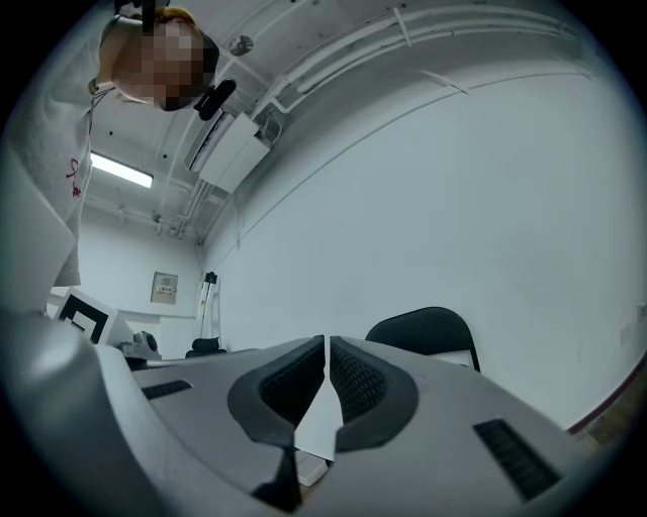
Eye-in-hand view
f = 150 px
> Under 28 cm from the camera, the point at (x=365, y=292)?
No.
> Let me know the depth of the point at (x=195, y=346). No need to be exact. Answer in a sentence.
The point at (x=195, y=346) sits about 111 cm away.
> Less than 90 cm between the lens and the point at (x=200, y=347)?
No.
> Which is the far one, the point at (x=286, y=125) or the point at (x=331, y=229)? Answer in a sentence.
The point at (x=286, y=125) is further.
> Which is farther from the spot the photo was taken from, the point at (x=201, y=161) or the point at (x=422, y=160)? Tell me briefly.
The point at (x=201, y=161), I'd say.
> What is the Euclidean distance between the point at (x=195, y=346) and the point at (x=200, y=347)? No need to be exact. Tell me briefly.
Somewhere around 6 cm.
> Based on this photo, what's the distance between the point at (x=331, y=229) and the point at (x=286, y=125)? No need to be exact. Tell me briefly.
154 cm or so.
